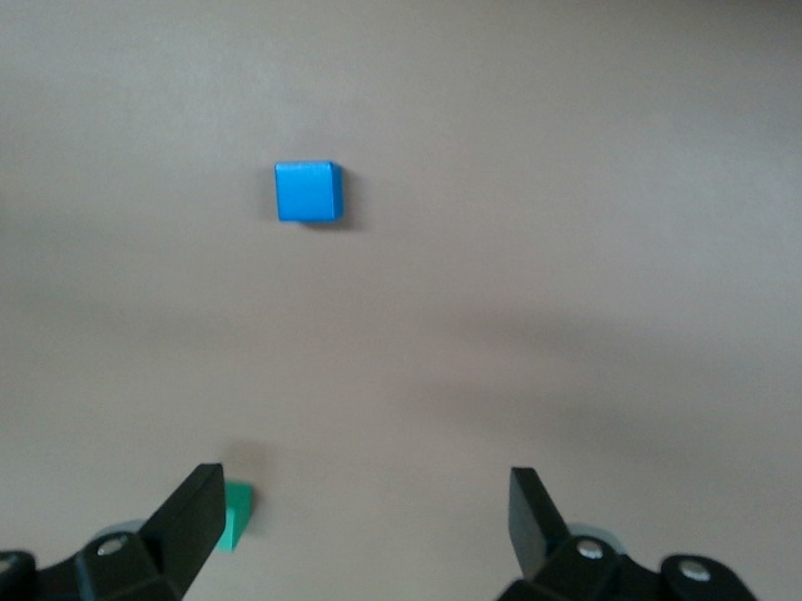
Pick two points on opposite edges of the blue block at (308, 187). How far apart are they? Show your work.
Real size: about 5.1 cm
Opposite edges: (308, 162), (308, 222)
Size in pixels = 222 - 162 = 60 px
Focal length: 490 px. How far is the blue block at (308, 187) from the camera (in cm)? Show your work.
Distance from the camera = focal length * real size / size in pixels = 490 * 5.1 / 60 = 41.6 cm
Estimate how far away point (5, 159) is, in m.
0.460
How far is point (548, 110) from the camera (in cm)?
43.6
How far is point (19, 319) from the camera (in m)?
0.497
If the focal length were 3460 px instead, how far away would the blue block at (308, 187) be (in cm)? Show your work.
Distance from the camera = focal length * real size / size in pixels = 3460 * 5.1 / 60 = 294.1 cm
